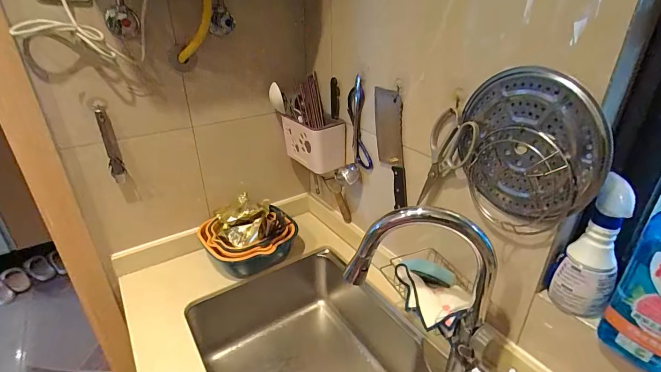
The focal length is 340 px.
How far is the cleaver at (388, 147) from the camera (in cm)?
78.5
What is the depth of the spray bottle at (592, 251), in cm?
50.0
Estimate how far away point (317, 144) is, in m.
0.90
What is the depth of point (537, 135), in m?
0.51
